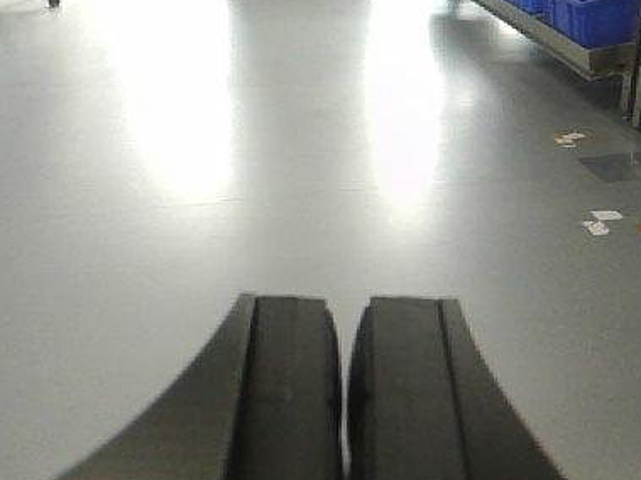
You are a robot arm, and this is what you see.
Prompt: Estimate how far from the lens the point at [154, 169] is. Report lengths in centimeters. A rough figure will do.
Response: Its depth is about 244 cm.

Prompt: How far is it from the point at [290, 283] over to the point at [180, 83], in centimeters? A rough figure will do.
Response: That's roughly 151 cm.

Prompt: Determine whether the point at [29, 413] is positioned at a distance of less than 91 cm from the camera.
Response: nope

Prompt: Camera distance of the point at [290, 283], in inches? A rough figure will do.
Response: The depth is 74 in.

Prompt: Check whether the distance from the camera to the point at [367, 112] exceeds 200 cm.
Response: yep

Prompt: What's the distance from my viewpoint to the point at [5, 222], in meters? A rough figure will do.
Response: Somewhere near 2.16 m.

